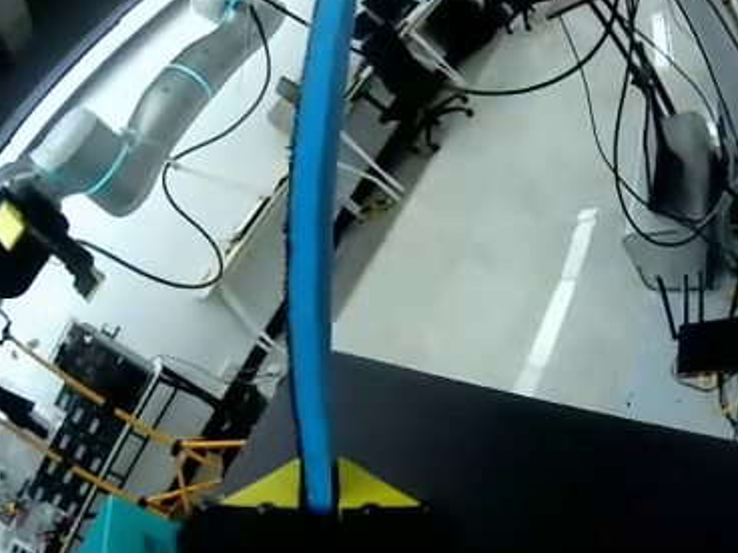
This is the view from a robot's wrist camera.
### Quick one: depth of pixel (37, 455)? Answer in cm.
The depth of pixel (37, 455) is 214.3 centimeters.

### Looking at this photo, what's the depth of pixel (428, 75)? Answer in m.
The distance between the lens and pixel (428, 75) is 3.013 meters.

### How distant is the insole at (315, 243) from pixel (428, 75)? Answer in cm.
A string stretched from pixel (428, 75) to the insole at (315, 243) would measure 335.8 centimeters.

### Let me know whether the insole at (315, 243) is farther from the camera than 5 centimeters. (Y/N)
Y

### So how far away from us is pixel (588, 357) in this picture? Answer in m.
The camera sees pixel (588, 357) at a depth of 1.112 meters.

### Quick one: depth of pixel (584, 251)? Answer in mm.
Pixel (584, 251) is at a depth of 1369 millimeters.

